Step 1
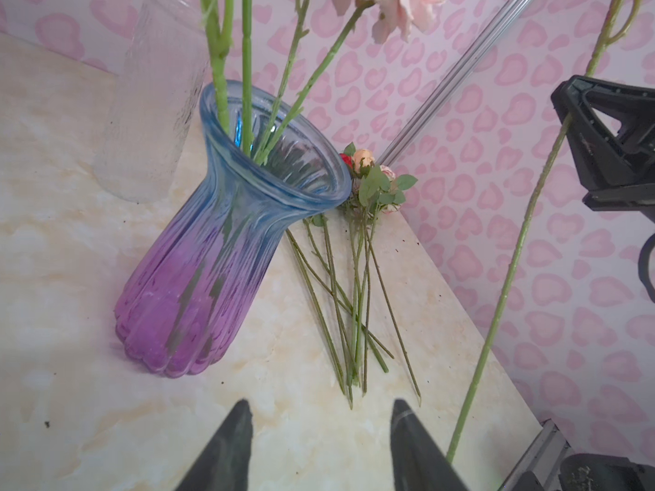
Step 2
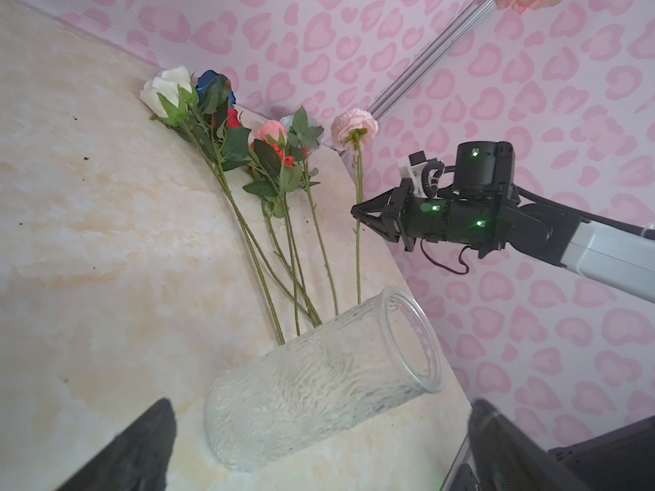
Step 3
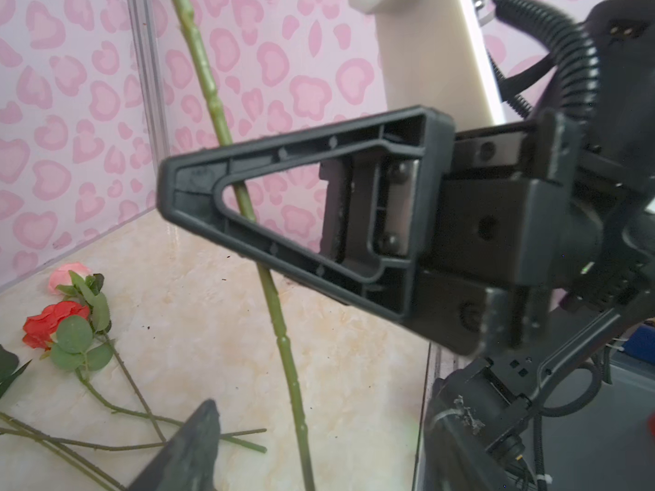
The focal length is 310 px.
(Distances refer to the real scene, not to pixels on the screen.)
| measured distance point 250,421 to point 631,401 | 62.3 centimetres |
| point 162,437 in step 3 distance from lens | 37.9 centimetres |
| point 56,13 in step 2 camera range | 40.3 centimetres |
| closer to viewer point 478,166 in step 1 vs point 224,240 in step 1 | point 224,240 in step 1 |
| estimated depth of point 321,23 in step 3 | 53.8 centimetres |
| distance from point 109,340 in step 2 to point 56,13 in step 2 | 43.9 centimetres |
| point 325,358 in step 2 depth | 21.2 centimetres |
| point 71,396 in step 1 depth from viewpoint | 22.7 centimetres |
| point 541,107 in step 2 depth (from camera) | 67.6 centimetres |
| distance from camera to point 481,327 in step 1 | 78.8 centimetres |
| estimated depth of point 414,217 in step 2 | 44.6 centimetres |
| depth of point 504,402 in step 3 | 32.5 centimetres |
